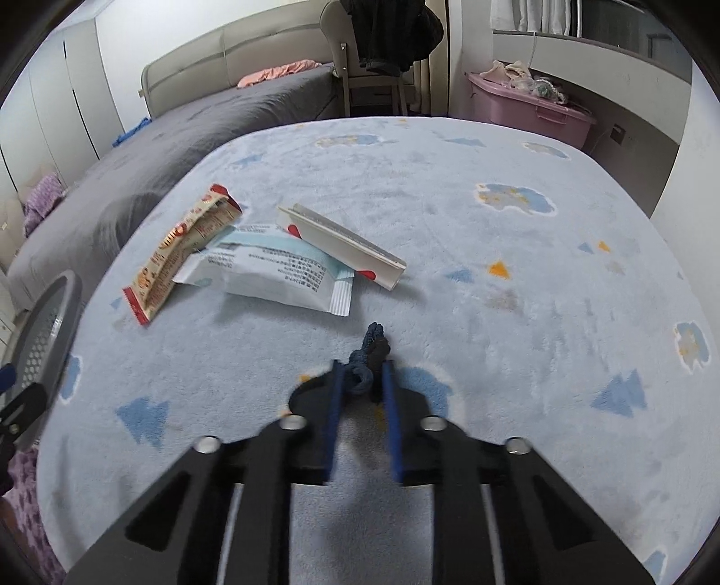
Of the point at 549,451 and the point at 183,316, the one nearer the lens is the point at 549,451.
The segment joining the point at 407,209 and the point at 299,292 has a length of 0.12 metres.
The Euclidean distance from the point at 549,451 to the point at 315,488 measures 0.11 metres.
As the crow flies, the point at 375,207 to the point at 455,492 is 0.21 metres.
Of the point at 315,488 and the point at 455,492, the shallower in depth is the point at 455,492.
